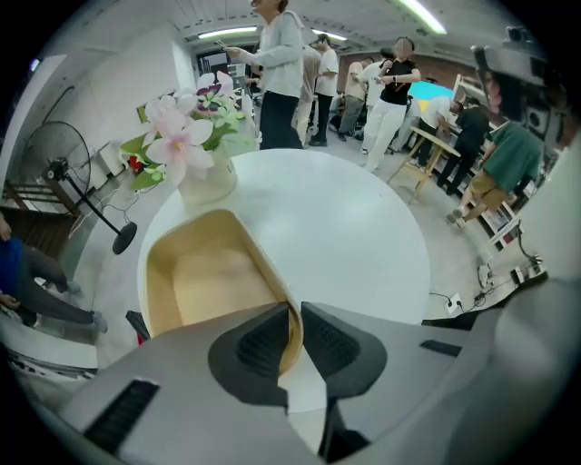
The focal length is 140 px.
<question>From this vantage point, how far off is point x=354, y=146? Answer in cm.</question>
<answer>215.7 cm.</answer>
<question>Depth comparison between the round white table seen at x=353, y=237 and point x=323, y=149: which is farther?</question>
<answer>Point x=323, y=149.</answer>
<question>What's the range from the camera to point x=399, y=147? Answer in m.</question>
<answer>1.971 m.</answer>
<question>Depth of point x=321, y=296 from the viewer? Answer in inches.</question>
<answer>7.1 in.</answer>
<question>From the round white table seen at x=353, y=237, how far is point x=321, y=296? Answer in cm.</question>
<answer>11.4 cm.</answer>
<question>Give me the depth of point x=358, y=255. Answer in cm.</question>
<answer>21.0 cm.</answer>
